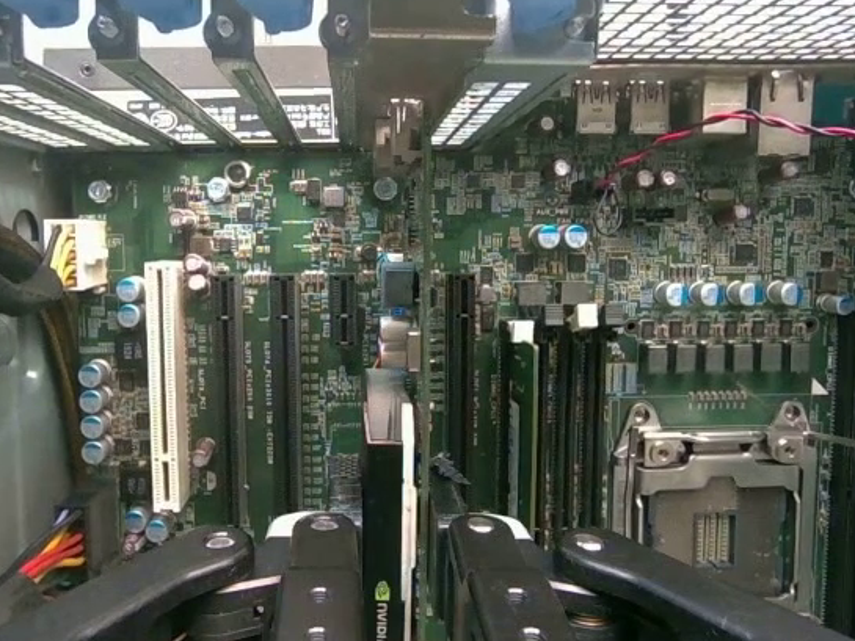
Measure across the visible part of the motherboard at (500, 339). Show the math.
Physical size ≈ 27.3 cm
Endpoints: (82, 309), (833, 364)
Apparent size = √((833 − 82)² + (364 − 309)²) = 753 px
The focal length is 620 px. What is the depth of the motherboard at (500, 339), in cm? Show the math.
Depth = focal length × physical size / apparent size = 620 × 27.3 / 753 = 22.5 cm
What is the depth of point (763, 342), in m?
0.220
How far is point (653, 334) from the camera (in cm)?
22.2
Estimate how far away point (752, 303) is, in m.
0.217
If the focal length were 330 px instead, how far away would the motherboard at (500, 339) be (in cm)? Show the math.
Depth = focal length × physical size / apparent size = 330 × 27.3 / 753 = 12.0 cm
